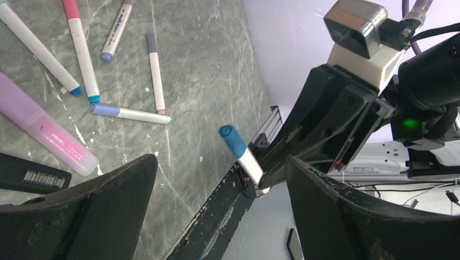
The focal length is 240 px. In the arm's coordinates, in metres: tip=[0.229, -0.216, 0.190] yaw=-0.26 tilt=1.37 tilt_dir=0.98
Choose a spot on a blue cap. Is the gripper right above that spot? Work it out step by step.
Blue cap: at (229, 132)
Going straight down, the gripper lands at: (75, 172)
Gap right in the image ≈ 0.012 m
Gap up in the image ≈ 0.021 m
Image right, in the arm's axes = (cos(yaw), sin(yaw)) = (cos(-0.26), sin(-0.26)) = (0.966, -0.257)
Image up, in the arm's axes = (-sin(yaw), cos(yaw)) = (0.257, 0.966)
Move = gap right × image right + gap up × image up = 0.012 × (0.966, -0.257) + 0.021 × (0.257, 0.966) = (0.017, 0.017) m
Goal = tip + move = (0.229, -0.216) + (0.017, 0.017) = (0.246, -0.199) m
Distance to move = √(0.017² + 0.017²) = 0.024 m
Lined up (within 0.02 m)? 0.024 ≥ 0.02, so no
